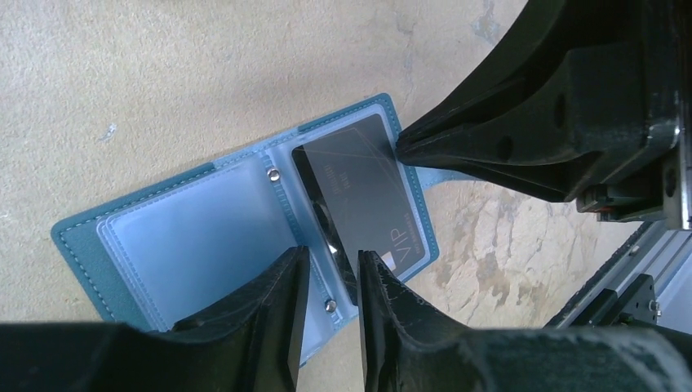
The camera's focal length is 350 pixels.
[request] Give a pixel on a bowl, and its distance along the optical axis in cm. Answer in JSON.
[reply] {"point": null, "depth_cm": null}
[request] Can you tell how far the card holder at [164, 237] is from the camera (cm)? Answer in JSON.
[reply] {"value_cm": 12.9}
